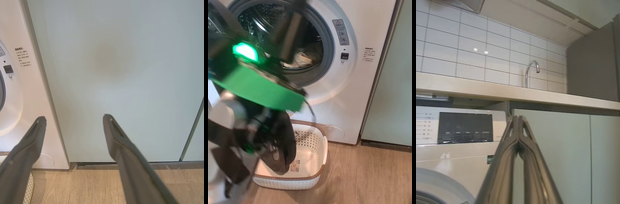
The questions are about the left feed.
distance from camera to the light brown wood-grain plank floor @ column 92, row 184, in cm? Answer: Close to 56.1 cm.
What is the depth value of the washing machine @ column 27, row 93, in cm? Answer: Depth: 36.8 cm.
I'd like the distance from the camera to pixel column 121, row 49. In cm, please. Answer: It's roughly 32.9 cm from the lens.
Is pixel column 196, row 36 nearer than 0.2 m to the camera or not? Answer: Nope
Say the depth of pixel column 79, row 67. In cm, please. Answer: I'd say 34.2 cm.
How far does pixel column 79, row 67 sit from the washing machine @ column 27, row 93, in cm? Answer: Looks like 16.9 cm.
